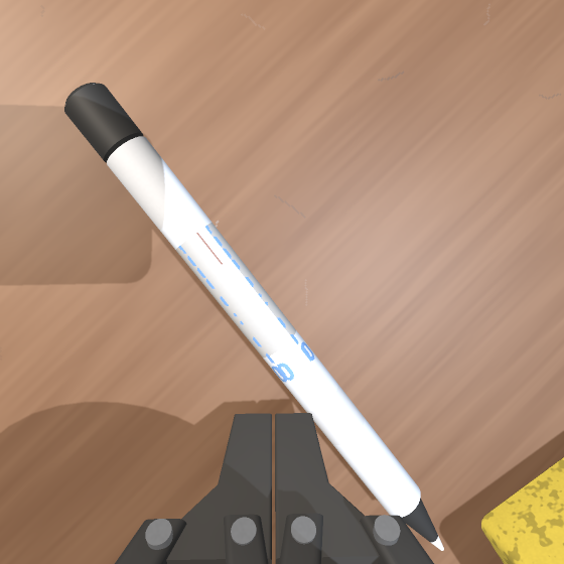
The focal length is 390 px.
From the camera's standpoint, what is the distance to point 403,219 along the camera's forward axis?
10.6 cm

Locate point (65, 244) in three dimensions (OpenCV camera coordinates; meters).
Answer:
(-0.052, -0.009, 0.095)

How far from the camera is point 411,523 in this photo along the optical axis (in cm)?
10.4

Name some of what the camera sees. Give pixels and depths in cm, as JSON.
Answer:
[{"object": "pen", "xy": [245, 300], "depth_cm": 9.1}]

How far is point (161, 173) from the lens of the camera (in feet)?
0.29

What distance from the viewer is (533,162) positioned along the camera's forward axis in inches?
4.30

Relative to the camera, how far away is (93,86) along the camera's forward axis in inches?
3.31

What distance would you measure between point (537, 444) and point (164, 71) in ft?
0.48

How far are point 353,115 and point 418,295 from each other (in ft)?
0.17

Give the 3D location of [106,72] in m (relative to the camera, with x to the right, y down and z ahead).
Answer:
(-0.041, -0.049, 0.093)

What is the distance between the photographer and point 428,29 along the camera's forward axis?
102 mm

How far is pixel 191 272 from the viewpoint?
0.10m

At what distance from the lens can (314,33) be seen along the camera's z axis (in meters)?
0.10

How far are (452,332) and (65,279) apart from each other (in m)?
0.10

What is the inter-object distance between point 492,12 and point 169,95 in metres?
0.09
